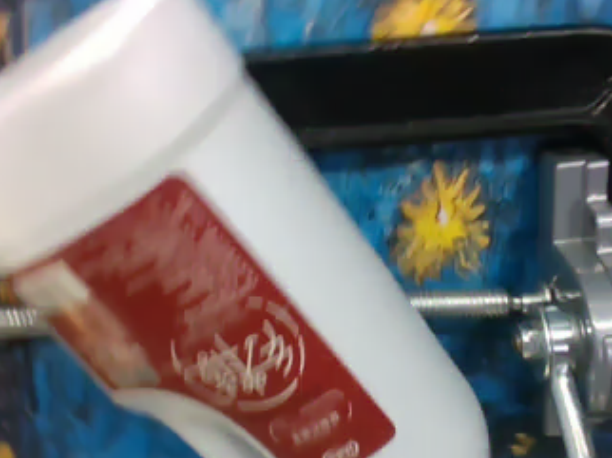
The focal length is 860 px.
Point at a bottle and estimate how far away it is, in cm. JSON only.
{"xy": [116, 181], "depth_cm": 26.5}
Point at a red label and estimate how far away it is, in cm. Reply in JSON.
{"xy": [175, 318], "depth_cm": 28.9}
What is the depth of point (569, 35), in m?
0.359
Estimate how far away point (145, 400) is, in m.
0.326
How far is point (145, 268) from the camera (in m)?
0.279
